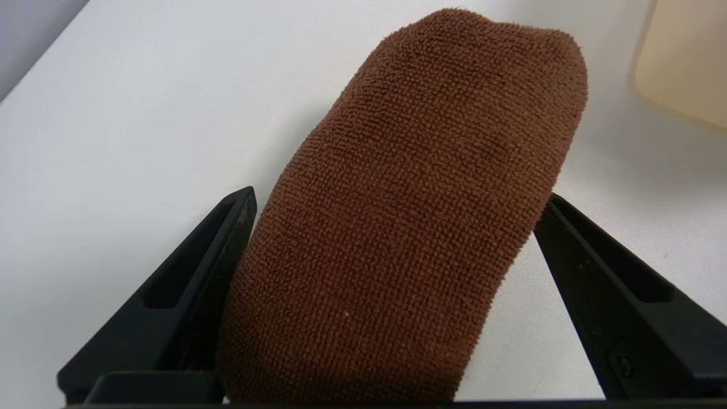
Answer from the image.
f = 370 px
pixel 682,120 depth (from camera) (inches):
6
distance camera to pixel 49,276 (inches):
6
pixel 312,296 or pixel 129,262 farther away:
pixel 129,262
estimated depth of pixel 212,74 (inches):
6
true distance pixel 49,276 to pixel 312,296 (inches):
6
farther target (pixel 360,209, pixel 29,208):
pixel 29,208
